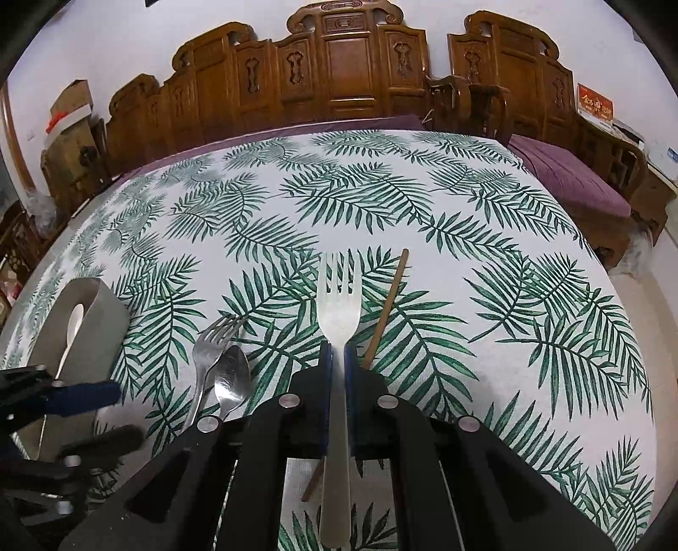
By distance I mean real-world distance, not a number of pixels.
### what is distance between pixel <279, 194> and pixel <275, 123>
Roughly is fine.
99cm

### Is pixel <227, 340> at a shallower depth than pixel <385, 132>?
yep

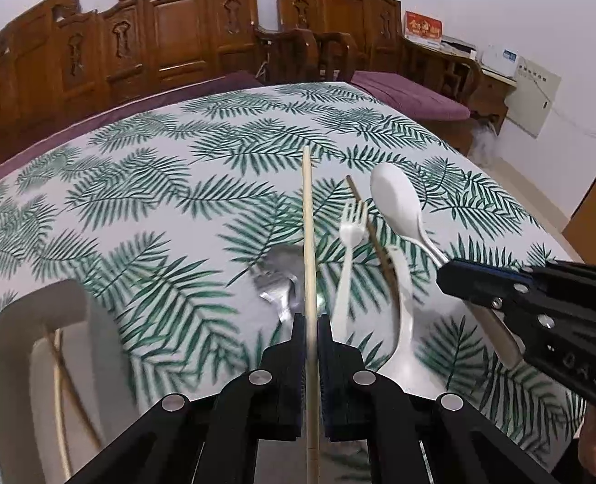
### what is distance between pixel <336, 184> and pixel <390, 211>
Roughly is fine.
17cm

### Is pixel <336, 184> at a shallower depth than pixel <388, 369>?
nope

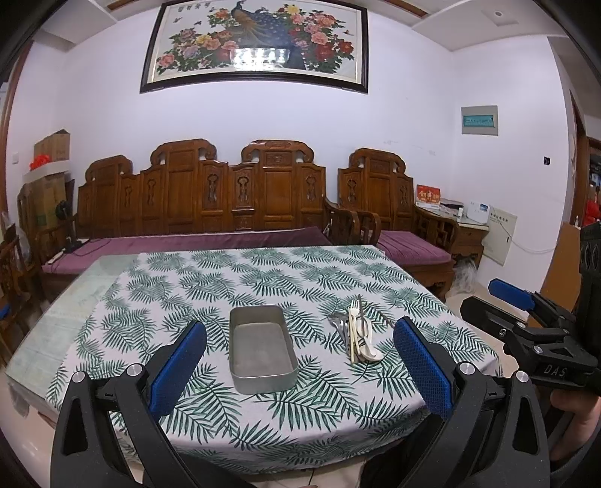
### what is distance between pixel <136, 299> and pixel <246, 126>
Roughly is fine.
139cm

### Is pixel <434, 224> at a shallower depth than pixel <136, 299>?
nope

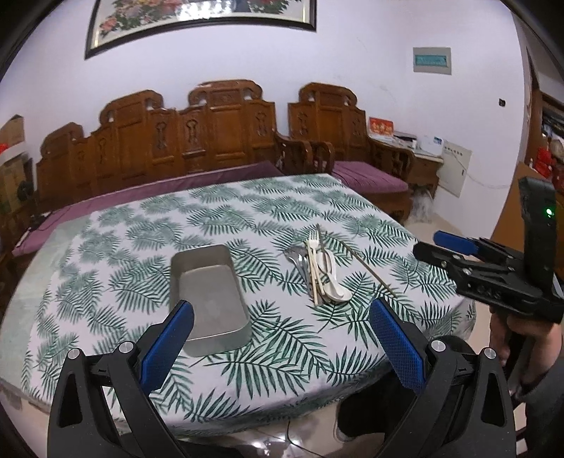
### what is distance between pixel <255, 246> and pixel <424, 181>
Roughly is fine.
172cm

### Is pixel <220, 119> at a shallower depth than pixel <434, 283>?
nope

